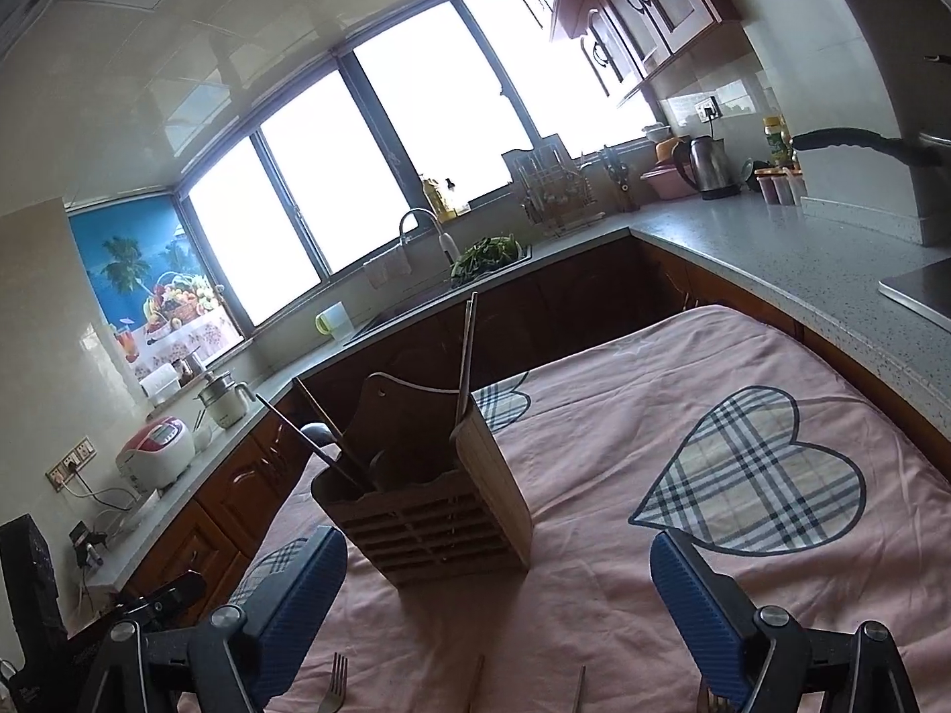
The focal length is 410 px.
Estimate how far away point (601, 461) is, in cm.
40.0
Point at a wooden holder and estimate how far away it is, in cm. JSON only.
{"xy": [444, 511], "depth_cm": 30.4}
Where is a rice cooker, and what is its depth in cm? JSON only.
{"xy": [160, 451], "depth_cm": 101.5}
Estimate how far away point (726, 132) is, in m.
1.067
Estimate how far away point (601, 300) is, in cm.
131.7
